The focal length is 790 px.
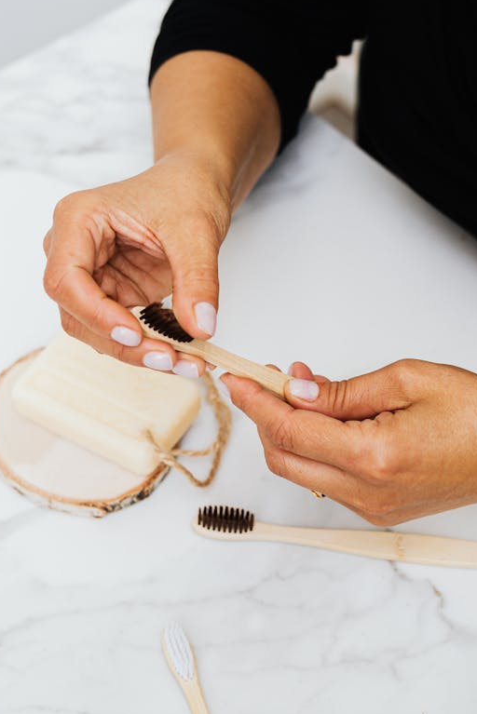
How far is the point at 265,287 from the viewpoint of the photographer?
0.77 metres

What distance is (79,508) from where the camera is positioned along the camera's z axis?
616mm

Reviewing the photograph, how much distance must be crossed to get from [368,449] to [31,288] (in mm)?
396

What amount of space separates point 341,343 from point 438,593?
0.24m

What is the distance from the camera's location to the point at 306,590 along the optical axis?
596 millimetres

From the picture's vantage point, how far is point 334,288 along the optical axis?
78 cm

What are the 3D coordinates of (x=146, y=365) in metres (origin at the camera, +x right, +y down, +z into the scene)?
(-0.07, 0.01, 0.56)

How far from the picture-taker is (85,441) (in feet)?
2.10

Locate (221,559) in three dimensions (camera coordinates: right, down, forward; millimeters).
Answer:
(-13, 157, 606)

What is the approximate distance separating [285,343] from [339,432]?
21 cm

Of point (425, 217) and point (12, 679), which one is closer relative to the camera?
point (12, 679)

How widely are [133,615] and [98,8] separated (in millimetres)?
1349

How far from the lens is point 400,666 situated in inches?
22.2

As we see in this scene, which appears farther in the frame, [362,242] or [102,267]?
[362,242]

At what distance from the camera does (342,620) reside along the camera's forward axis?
1.92 ft

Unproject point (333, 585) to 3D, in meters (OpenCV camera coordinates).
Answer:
(0.07, 0.17, 0.60)

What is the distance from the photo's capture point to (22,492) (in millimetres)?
629

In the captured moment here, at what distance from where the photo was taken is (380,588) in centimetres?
60

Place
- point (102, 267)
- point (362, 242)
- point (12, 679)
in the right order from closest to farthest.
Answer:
point (12, 679) → point (102, 267) → point (362, 242)

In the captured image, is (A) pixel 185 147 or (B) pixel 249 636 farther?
(A) pixel 185 147

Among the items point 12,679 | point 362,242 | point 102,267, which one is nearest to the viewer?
point 12,679

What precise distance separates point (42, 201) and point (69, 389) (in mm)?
276

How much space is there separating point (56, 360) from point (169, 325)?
12 cm
